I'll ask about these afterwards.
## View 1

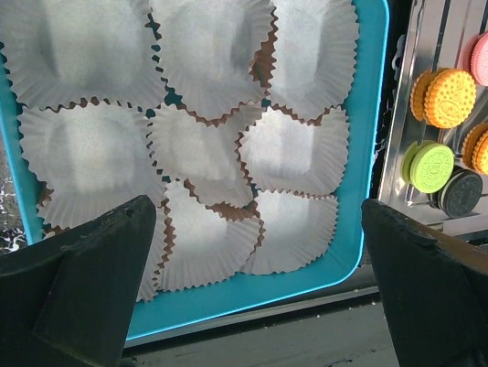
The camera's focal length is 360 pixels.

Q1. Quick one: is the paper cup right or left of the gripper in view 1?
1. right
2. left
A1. 2.

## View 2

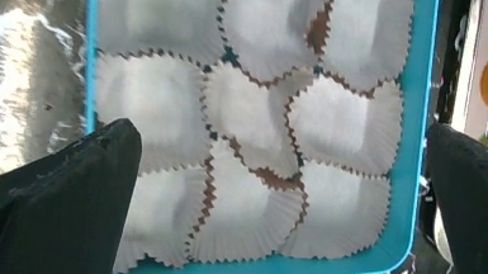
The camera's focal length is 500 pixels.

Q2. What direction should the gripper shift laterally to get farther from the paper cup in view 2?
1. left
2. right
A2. 1.

